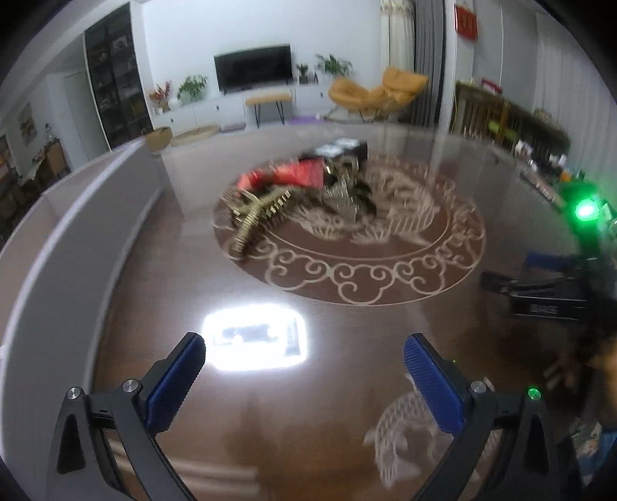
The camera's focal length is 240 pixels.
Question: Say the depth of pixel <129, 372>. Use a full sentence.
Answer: Relative to the camera, pixel <129, 372> sits at a depth of 14.9 cm.

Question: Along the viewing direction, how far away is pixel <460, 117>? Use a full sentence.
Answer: The estimated depth of pixel <460, 117> from the camera is 164.9 cm.

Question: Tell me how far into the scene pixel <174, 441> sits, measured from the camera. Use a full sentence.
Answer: The distance from the camera to pixel <174, 441> comes out to 11.7 cm.

